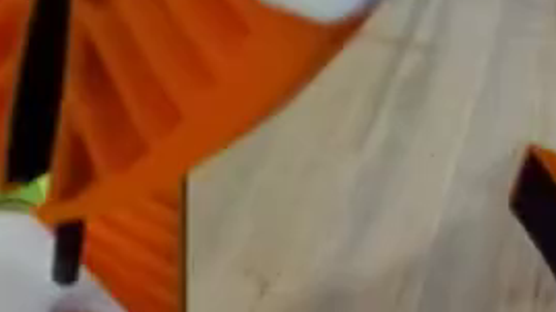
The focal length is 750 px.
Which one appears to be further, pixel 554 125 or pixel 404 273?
pixel 554 125

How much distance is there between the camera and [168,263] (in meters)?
0.129

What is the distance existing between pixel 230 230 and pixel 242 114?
307 mm

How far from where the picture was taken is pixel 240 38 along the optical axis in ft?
0.350

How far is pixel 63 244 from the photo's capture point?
0.381 feet

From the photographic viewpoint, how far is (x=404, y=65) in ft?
1.886

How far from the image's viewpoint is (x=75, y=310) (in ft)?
0.358

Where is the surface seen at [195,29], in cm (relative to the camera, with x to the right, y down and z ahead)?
(-1.2, -1.8, 10.9)

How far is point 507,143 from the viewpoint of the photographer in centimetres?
50.9

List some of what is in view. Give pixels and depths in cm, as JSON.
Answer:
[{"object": "thin dark screw", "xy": [67, 253], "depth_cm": 11.2}]

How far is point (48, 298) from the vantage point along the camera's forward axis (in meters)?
0.108

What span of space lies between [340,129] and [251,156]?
0.226ft

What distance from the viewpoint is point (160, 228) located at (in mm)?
144

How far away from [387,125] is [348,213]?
9.7 cm

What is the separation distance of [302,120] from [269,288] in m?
0.151

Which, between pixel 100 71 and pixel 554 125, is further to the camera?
pixel 554 125

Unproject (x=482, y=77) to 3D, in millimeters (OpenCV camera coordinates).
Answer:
(146, -58, 573)
